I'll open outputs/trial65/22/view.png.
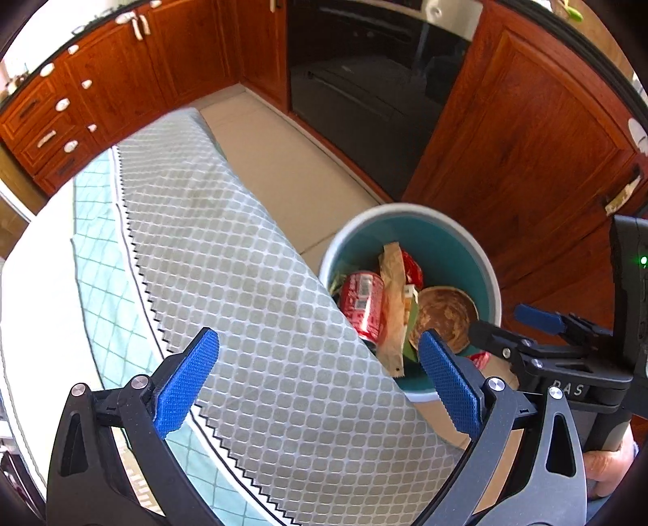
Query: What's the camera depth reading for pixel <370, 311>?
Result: about 282 mm
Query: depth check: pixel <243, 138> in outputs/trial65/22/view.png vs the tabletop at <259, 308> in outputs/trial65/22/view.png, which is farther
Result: pixel <243, 138> in outputs/trial65/22/view.png
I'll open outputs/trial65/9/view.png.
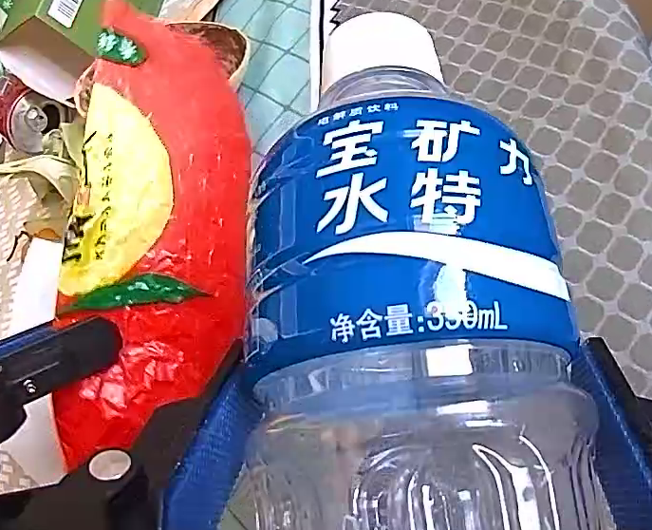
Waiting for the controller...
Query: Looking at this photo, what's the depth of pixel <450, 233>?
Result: about 93 mm
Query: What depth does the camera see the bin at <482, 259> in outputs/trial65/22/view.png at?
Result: about 266 mm
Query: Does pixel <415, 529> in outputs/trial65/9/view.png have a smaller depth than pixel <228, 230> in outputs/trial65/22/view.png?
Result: yes
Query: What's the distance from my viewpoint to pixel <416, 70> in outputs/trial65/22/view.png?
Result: about 349 mm
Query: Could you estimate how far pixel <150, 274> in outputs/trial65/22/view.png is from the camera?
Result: about 182 mm
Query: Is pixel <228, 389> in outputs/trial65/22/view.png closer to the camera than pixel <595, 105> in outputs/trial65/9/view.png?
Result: yes
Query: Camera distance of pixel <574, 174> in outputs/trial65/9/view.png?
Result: about 186 mm
